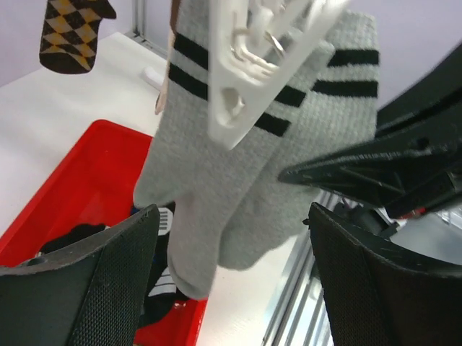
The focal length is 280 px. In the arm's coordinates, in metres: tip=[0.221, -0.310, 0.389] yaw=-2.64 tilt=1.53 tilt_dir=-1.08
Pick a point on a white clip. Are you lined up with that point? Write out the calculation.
White clip: at (244, 83)
Where the gripper would land if lowered vertically: (175, 324)
Gap right in the picture ≈ -0.004 m
Gap up in the picture ≈ 0.047 m
Picture right, in the arm's axes = (cos(yaw), sin(yaw)) = (cos(-2.64), sin(-2.64)) = (-0.877, -0.481)
Picture up, in the arm's axes = (-sin(yaw), cos(yaw)) = (0.481, -0.877)
Move = gap right * picture right + gap up * picture up = -0.004 * (-0.877, -0.481) + 0.047 * (0.481, -0.877) = (0.026, -0.039) m
Goal = tip + move = (0.221, -0.310) + (0.026, -0.039) = (0.247, -0.349) m
Length of the move = sqrt(0.026^2 + (-0.039)^2) = 0.047 m
Lined up (within 0.02 m)? 0.047 >= 0.02, so no
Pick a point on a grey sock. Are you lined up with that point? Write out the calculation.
Grey sock: at (209, 180)
Where the gripper would land if lowered vertically: (175, 324)
Gap right in the picture ≈ -0.007 m (measured parallel to the ground, though from here the point appears right of the landing spot)
Gap up in the picture ≈ 0.043 m
Picture right, in the arm's axes = (cos(yaw), sin(yaw)) = (cos(-2.64), sin(-2.64)) = (-0.877, -0.481)
Picture up, in the arm's axes = (-sin(yaw), cos(yaw)) = (0.481, -0.877)
Move = gap right * picture right + gap up * picture up = -0.007 * (-0.877, -0.481) + 0.043 * (0.481, -0.877) = (0.027, -0.034) m
Goal = tip + move = (0.221, -0.310) + (0.027, -0.034) = (0.248, -0.344) m
Length of the move = sqrt(0.027^2 + (-0.034)^2) = 0.043 m
Lined up (within 0.02 m)? 0.043 >= 0.02, so no
